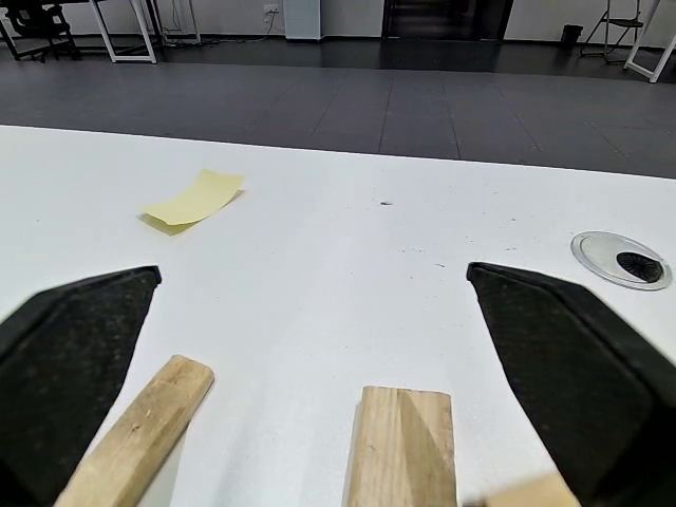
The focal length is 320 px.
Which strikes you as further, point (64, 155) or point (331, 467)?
point (64, 155)

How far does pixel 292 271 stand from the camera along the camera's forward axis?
0.726 ft

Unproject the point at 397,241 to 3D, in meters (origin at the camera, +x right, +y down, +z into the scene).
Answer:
(0.051, -0.017, 0.246)

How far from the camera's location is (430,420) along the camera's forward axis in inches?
5.30

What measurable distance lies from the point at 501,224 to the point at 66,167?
0.438m

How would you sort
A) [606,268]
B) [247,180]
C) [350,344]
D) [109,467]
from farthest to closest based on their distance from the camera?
[247,180] > [606,268] > [350,344] > [109,467]

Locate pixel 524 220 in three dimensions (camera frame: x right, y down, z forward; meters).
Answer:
(0.160, -0.036, 0.264)

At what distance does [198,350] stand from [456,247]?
0.188m

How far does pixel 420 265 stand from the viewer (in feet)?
0.737

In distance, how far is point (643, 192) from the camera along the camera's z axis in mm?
298

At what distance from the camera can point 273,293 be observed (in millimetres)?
207

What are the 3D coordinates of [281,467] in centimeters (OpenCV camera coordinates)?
(-2.0, 8.5, 13.3)

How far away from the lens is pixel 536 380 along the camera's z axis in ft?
0.227

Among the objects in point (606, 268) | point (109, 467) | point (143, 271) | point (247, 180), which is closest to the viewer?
point (143, 271)

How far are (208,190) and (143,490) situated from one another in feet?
0.765

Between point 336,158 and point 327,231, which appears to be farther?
point 336,158

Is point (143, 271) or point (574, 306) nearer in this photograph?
point (574, 306)

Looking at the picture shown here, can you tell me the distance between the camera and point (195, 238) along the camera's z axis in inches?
9.86

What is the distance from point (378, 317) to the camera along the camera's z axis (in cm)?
19.1

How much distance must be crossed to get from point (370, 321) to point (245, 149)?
0.274 meters

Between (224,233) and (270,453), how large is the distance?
168 mm

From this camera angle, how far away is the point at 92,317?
2.75 inches

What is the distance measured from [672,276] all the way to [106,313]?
1.042 ft
